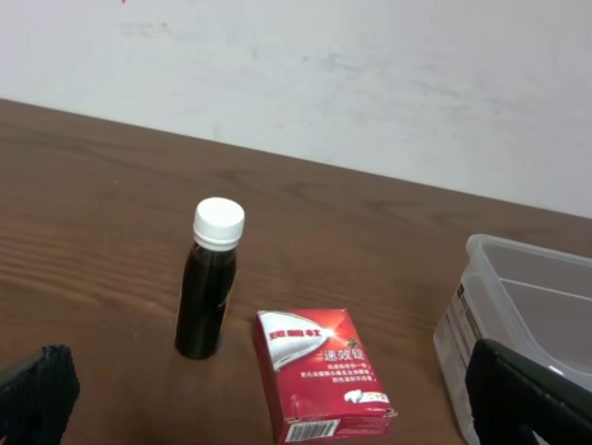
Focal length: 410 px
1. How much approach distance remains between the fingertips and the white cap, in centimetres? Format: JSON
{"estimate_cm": 14.4}
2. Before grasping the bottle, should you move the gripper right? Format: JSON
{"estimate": false}
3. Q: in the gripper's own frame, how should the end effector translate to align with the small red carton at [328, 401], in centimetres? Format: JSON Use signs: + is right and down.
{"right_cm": 4.0, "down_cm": 13.3}
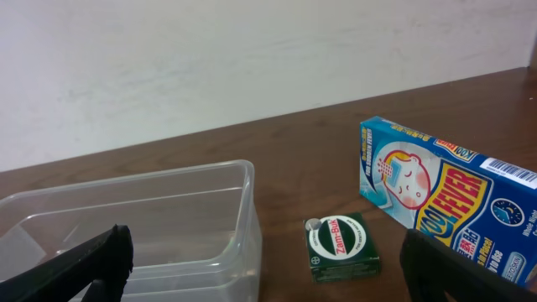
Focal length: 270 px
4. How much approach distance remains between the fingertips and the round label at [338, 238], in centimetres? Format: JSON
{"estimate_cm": 13.7}
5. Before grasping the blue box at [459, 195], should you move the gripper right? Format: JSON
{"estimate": true}
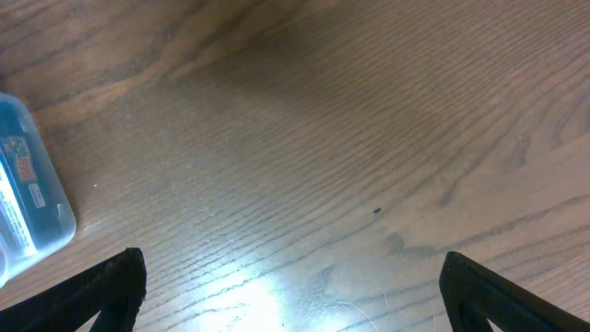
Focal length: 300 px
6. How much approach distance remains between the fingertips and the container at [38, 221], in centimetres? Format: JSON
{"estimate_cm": 8.1}
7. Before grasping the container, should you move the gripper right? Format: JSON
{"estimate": false}
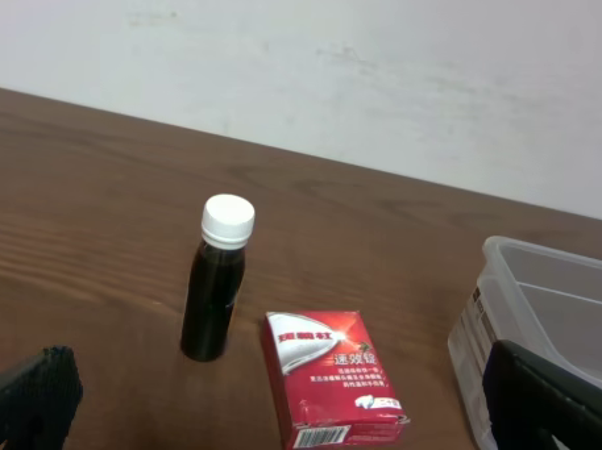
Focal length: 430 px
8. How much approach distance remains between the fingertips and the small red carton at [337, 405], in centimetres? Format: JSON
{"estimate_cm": 10.0}
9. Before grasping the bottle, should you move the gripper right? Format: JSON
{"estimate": false}
